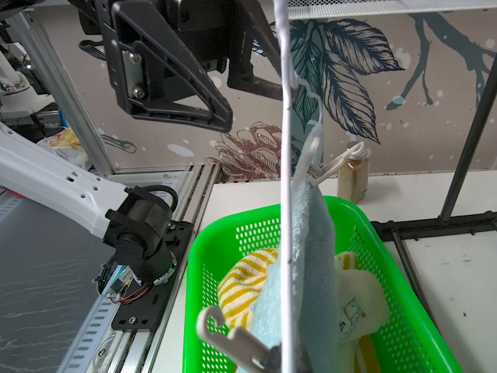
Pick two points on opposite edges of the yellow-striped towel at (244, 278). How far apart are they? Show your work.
Physical size ≈ 11.0 cm
Opposite edges: (227, 324), (255, 251)
Apparent size = √((255 − 227)² + (324 − 251)²) = 78 px
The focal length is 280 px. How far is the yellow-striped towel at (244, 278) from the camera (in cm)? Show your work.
Depth = focal length × physical size / apparent size = 280 × 11.0 / 78 = 39.5 cm
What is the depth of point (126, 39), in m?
0.160
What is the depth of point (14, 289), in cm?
48.4
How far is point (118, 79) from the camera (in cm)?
17.6
